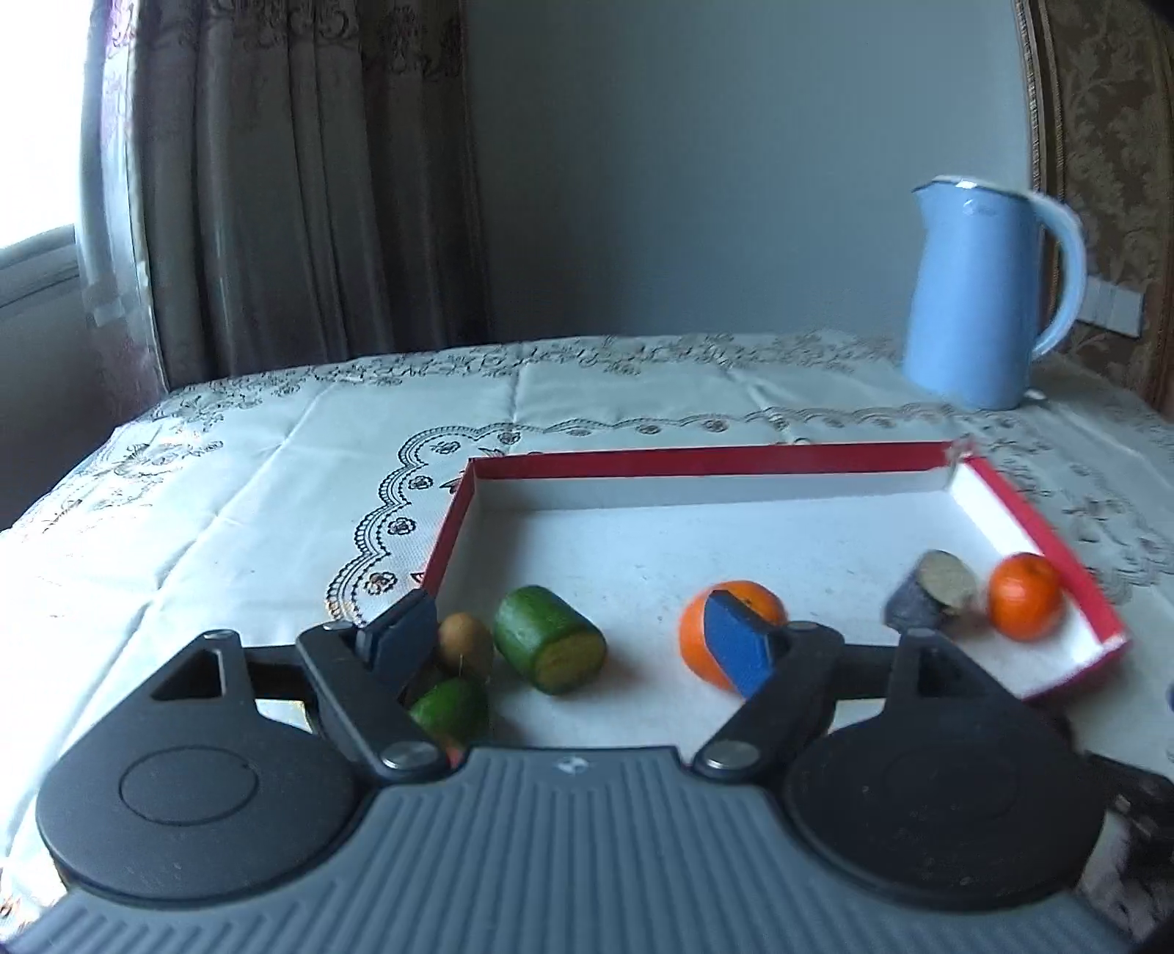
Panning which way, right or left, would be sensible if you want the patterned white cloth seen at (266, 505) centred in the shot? left
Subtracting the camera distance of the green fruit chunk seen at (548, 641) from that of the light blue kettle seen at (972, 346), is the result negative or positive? positive
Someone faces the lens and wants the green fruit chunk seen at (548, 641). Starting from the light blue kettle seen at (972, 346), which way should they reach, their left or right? right
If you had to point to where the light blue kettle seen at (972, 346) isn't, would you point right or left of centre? left
